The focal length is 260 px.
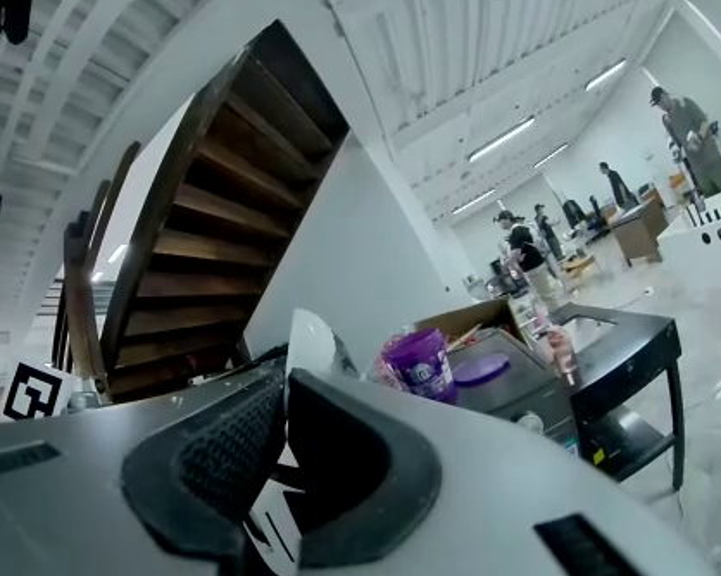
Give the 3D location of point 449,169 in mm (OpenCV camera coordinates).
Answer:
(1506, -1831, 3988)

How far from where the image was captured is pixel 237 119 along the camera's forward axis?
104.6 cm

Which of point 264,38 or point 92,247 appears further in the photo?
point 92,247

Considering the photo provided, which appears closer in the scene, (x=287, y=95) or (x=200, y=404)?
(x=200, y=404)

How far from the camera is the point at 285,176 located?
5.756 ft

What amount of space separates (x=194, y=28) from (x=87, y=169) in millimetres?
995

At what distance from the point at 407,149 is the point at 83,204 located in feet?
10.231

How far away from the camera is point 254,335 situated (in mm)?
2247

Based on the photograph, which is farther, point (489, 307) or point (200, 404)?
point (489, 307)

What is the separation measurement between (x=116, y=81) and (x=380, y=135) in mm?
2009

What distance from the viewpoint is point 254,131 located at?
1.186 meters

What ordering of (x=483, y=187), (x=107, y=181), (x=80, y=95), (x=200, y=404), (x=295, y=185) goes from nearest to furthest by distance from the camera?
(x=200, y=404) < (x=80, y=95) < (x=107, y=181) < (x=295, y=185) < (x=483, y=187)

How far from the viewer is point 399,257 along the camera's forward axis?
79.03 inches

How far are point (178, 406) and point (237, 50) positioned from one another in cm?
138.2

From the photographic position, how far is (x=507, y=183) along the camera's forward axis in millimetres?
4523

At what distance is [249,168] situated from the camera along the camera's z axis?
1369 millimetres

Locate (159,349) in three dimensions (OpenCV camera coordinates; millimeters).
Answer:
(-1356, 490, 1466)

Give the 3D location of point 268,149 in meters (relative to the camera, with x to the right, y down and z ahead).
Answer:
(-0.540, -0.856, 1.377)

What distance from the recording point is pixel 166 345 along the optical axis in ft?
5.021

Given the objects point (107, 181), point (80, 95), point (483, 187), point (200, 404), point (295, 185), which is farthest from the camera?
point (483, 187)

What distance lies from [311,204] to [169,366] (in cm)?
179.0

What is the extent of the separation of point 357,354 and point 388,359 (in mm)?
1372

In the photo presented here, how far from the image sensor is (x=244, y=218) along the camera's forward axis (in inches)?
59.37
